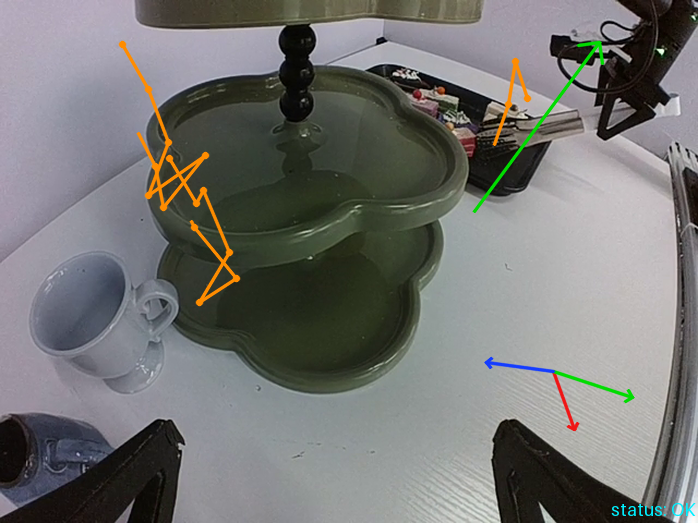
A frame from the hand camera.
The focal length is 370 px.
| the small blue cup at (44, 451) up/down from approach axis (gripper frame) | Down 9.0 centimeters |
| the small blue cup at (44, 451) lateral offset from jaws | Left 18.2 centimeters |
